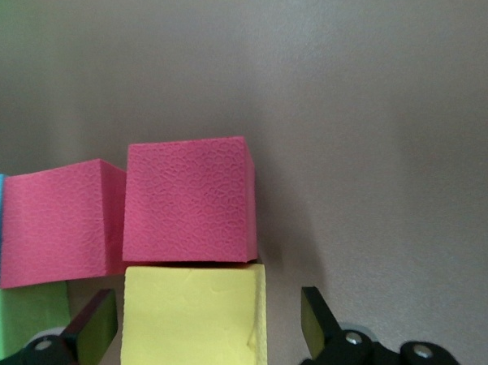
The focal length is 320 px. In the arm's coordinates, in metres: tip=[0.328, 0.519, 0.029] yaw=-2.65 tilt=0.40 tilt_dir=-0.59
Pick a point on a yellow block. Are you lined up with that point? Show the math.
Yellow block: pixel (194, 315)
Where the gripper would land: (209, 293)
Offset right in the image: about 0.000 m
Offset up in the image: about -0.006 m
Image right, in the arm's axes = (cos(yaw), sin(yaw)) = (cos(-2.65), sin(-2.65)) = (-0.882, -0.472)
Image up, in the arm's axes = (-sin(yaw), cos(yaw)) = (0.472, -0.882)
Move = offset right * image right + offset up * image up = 0.000 * (-0.882, -0.472) + (-0.006) * (0.472, -0.882) = (-0.003, 0.005) m
Goal = tip + move = (0.328, 0.519) + (-0.003, 0.005) = (0.325, 0.524) m
Distance to move = sqrt((-0.003)^2 + 0.005^2) = 0.006 m
Lined up (within 0.02 m)? 0.006 < 0.02, so yes
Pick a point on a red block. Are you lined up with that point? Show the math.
Red block: pixel (189, 201)
Where the gripper would land: (209, 293)
Offset right in the image: about -0.003 m
Offset up in the image: about 0.045 m
Image right, in the arm's axes = (cos(yaw), sin(yaw)) = (cos(-2.65), sin(-2.65)) = (-0.882, -0.472)
Image up, in the arm's axes = (-sin(yaw), cos(yaw)) = (0.472, -0.882)
Move = offset right * image right + offset up * image up = -0.003 * (-0.882, -0.472) + 0.045 * (0.472, -0.882) = (0.024, -0.038) m
Goal = tip + move = (0.328, 0.519) + (0.024, -0.038) = (0.352, 0.481) m
Distance to move = sqrt(0.024^2 + (-0.038)^2) = 0.045 m
Lined up (within 0.02 m)? 0.045 >= 0.02, so no
